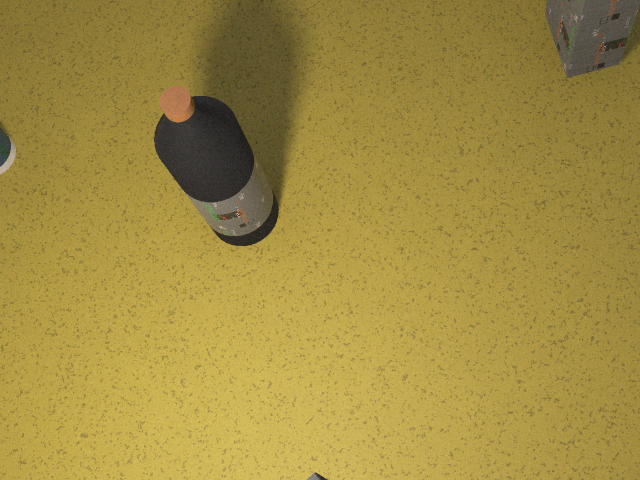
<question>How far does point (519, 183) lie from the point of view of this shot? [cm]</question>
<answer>~115.4 cm</answer>
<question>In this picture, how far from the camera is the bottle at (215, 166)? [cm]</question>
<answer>~95.4 cm</answer>
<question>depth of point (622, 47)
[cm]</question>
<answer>~114.3 cm</answer>
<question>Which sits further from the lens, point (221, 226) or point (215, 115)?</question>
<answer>point (221, 226)</answer>
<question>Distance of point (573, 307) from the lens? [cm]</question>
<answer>~110.0 cm</answer>
